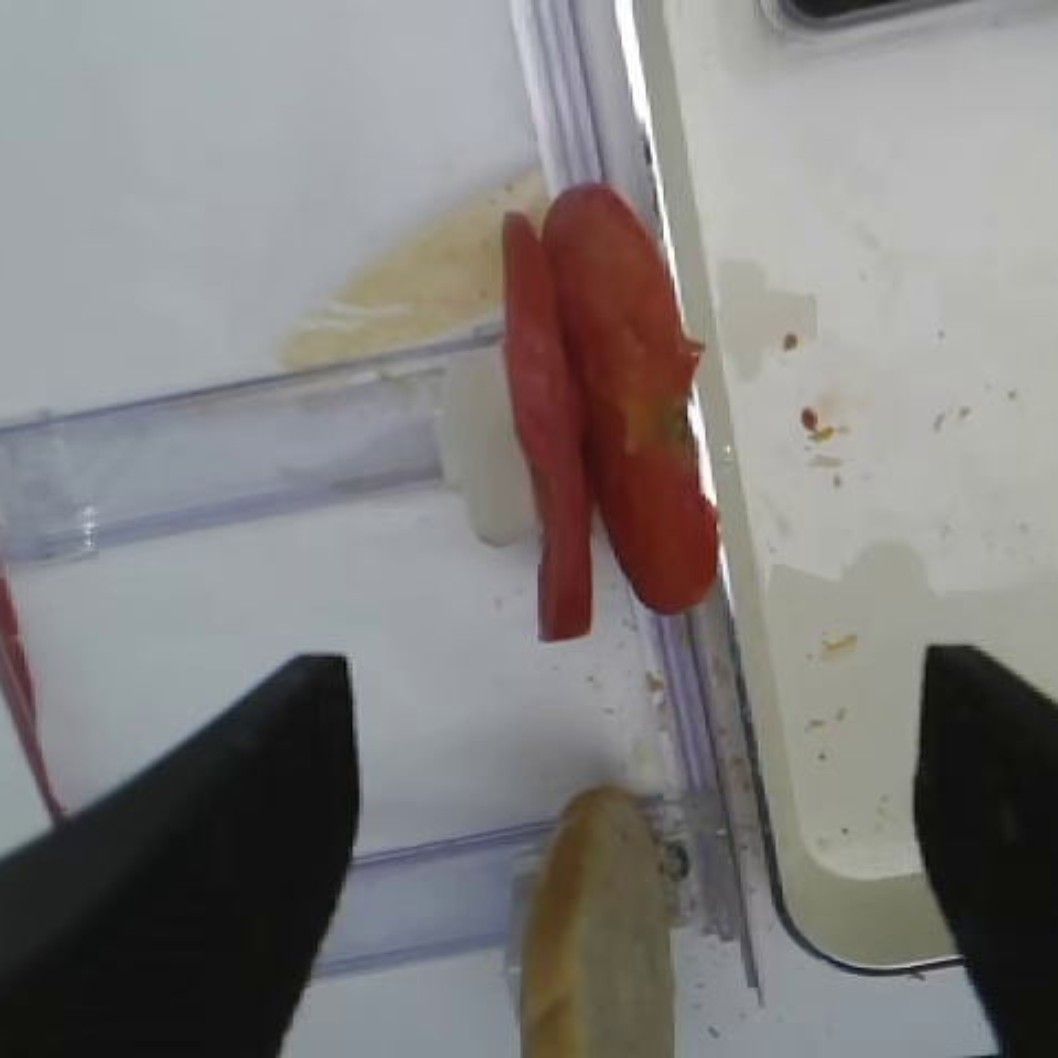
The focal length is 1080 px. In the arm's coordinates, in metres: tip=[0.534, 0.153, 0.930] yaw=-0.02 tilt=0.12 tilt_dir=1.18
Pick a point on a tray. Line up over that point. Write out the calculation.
Tray: at (968, 236)
Spot straight below the gripper: (608, 481)
Error right in the picture ~ 0.085 m
Error up in the picture ~ 0.048 m
Picture right, in the arm's axes = (cos(yaw), sin(yaw)) = (cos(-0.02), sin(-0.02)) = (1.000, -0.020)
Picture up, in the arm's axes = (-sin(yaw), cos(yaw)) = (0.020, 1.000)
Move = error right * picture right + error up * picture up = 0.085 * (1.000, -0.020) + 0.048 * (0.020, 1.000) = (0.086, 0.046) m
Goal = tip + move = (0.534, 0.153) + (0.086, 0.046) = (0.620, 0.199) m
Length of the move = sqrt(0.086**2 + 0.046**2) = 0.098 m
Lined up already (within 0.02 m)? 0.098 >= 0.02, so no
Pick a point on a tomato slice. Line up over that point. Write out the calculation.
Tomato slice: at (547, 406)
Spot straight below the gripper: (608, 481)
Error right in the picture ~ -0.012 m
Error up in the picture ~ 0.017 m
Picture right, in the arm's axes = (cos(yaw), sin(yaw)) = (cos(-0.02), sin(-0.02)) = (1.000, -0.020)
Picture up, in the arm's axes = (-sin(yaw), cos(yaw)) = (0.020, 1.000)
Move = error right * picture right + error up * picture up = -0.012 * (1.000, -0.020) + 0.017 * (0.020, 1.000) = (-0.012, 0.017) m
Goal = tip + move = (0.534, 0.153) + (-0.012, 0.017) = (0.522, 0.170) m
Length of the move = sqrt((-0.012)**2 + 0.017**2) = 0.021 m
Lined up already (within 0.02 m)? 0.021 >= 0.02, so no
